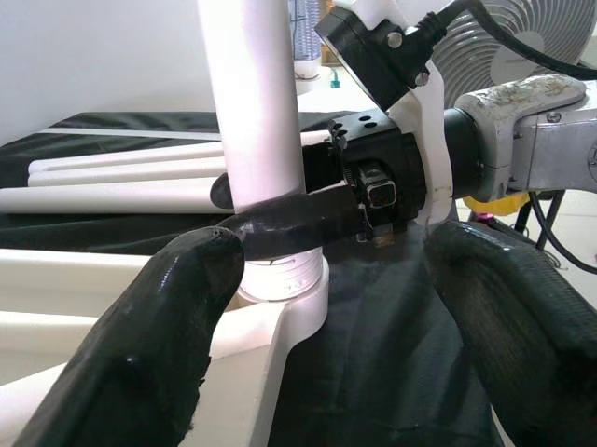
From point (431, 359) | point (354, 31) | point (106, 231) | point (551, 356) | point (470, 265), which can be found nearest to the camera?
point (551, 356)

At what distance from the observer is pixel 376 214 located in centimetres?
17.2

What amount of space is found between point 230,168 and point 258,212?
0.084 ft

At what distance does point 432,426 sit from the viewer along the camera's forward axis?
0.592 feet

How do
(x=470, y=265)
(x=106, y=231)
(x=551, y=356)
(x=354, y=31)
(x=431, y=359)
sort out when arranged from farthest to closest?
(x=106, y=231) > (x=431, y=359) > (x=354, y=31) > (x=470, y=265) > (x=551, y=356)

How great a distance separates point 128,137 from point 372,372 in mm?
550

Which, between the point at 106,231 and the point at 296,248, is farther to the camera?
the point at 106,231

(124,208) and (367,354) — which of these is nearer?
(367,354)

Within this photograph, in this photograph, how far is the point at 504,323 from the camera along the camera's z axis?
0.069 meters

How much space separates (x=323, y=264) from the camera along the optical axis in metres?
0.223

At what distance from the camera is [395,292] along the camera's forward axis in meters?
0.254

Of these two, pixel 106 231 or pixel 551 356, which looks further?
pixel 106 231

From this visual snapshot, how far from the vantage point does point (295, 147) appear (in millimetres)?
170

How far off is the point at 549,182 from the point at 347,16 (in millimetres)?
124

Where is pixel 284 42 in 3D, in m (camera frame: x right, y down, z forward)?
(-0.008, -0.073, 0.153)

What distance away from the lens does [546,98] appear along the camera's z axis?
6.88 inches

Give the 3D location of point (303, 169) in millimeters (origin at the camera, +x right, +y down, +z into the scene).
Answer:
(0, -25, 179)

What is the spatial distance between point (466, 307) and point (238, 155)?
0.388ft

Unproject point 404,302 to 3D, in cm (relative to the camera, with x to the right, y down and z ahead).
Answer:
(6.5, 5.2, 24.7)

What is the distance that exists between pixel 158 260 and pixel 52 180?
0.404m

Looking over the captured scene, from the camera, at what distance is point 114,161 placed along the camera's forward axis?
0.416 m

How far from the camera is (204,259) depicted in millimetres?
81

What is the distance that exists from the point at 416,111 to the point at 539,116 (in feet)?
0.201
